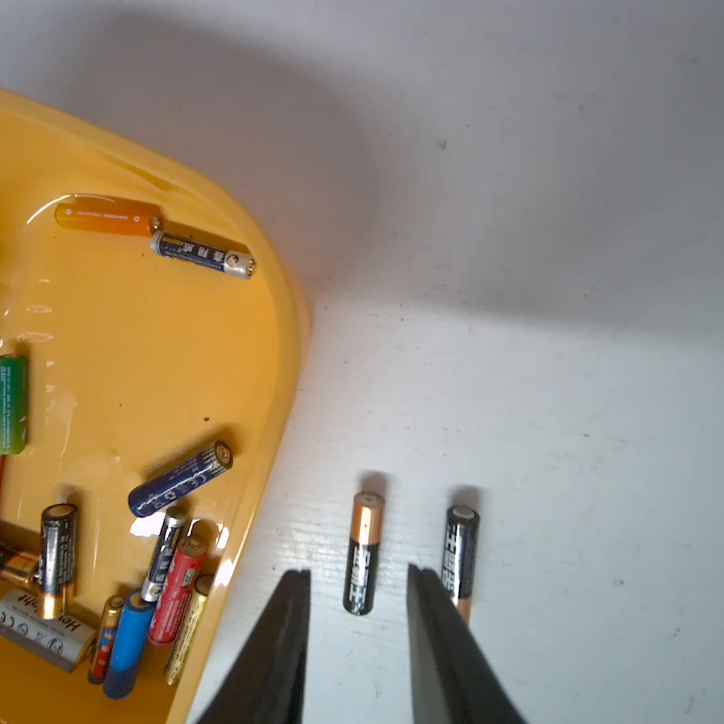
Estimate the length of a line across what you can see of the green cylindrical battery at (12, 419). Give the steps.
Physical span ≈ 4.4 cm
Edge pixels: (12, 355), (12, 454)
Span in pixels = 454 − 355 = 99 px
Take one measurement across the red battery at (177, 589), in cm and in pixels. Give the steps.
Physical span ≈ 5.2 cm
Edge pixels: (158, 645), (196, 536)
Span in pixels = √((196 − 158)² + (645 − 536)²) = 115 px
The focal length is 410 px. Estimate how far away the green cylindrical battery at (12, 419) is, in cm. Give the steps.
Distance from the camera = focal length × physical span ÷ span in pixels = 410 × 4.4 ÷ 99 = 18.2 cm
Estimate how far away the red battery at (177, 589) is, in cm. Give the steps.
Distance from the camera = focal length × physical span ÷ span in pixels = 410 × 5.2 ÷ 115 = 18.5 cm
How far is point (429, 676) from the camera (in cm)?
7.2
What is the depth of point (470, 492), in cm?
17.6
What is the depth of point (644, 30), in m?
0.150
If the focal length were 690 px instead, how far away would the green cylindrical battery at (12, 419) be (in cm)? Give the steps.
Distance from the camera = focal length × physical span ÷ span in pixels = 690 × 4.4 ÷ 99 = 30.7 cm
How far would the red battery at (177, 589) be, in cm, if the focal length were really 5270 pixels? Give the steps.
Distance from the camera = focal length × physical span ÷ span in pixels = 5270 × 5.2 ÷ 115 = 238.3 cm
